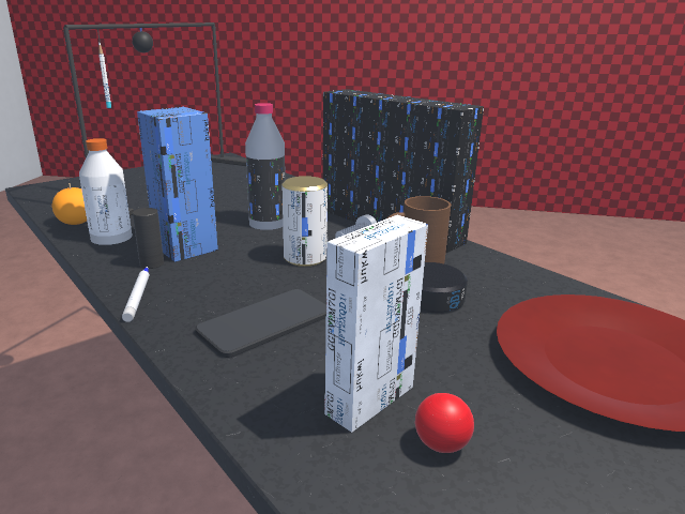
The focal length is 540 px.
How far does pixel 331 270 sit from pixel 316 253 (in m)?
0.36

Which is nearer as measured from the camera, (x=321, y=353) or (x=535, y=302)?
(x=321, y=353)

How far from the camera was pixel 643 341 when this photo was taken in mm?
634

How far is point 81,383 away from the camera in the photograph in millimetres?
1696

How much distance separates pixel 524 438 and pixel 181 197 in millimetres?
551

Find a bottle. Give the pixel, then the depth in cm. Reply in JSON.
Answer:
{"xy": [264, 170], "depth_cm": 89.5}

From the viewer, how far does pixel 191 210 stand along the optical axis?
0.80 metres

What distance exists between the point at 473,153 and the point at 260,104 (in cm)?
35.0

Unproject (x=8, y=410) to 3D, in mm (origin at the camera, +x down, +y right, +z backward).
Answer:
(461, -1004, -1568)

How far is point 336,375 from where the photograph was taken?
47.6 centimetres

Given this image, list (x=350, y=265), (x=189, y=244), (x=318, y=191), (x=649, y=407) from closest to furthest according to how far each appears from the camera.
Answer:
(x=350, y=265), (x=649, y=407), (x=318, y=191), (x=189, y=244)

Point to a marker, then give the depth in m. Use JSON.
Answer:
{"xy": [135, 296], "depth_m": 0.677}

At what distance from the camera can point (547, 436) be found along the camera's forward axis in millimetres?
491

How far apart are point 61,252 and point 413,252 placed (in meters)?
0.62

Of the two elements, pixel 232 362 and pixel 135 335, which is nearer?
pixel 232 362

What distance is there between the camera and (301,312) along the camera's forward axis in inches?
26.09

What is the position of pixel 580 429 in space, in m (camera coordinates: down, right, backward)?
(0.156, 0.214, -0.501)

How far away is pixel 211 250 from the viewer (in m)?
0.84

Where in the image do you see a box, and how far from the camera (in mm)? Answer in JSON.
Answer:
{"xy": [399, 155], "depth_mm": 870}

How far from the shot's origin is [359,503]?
41.5 centimetres

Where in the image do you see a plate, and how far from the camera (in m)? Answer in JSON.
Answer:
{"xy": [632, 363], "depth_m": 0.593}
